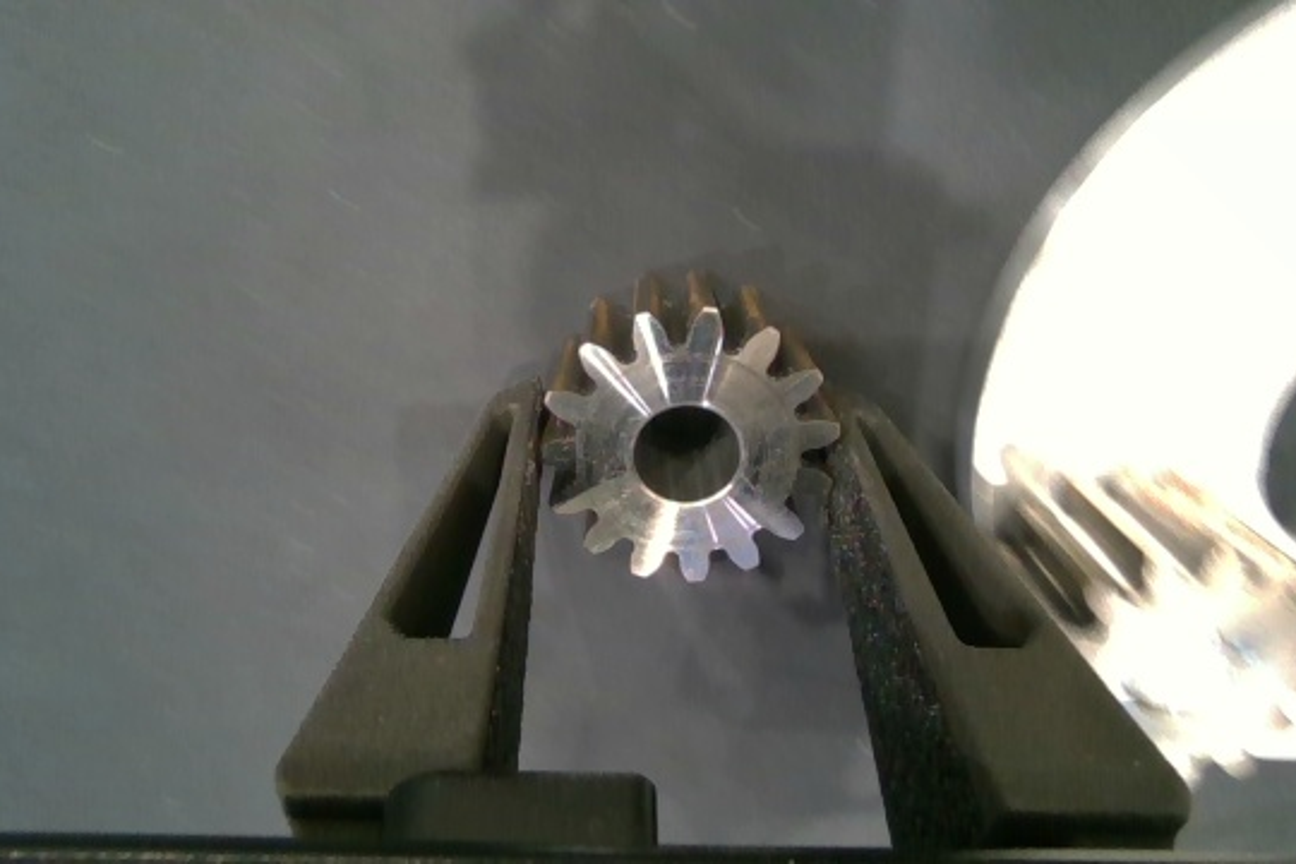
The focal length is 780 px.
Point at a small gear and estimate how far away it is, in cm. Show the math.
Position in the image: (721, 476)
Endpoints: (578, 452), (839, 434)
Span in the image = √((839 − 578)² + (452 − 434)²) = 262 px
True span ≈ 3.7 cm
Distance = focal length × true span ÷ span in the image = 780 × 3.7 ÷ 262 = 11.0 cm
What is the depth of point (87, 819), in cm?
17.6
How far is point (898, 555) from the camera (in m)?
0.088
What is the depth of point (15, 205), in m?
0.121
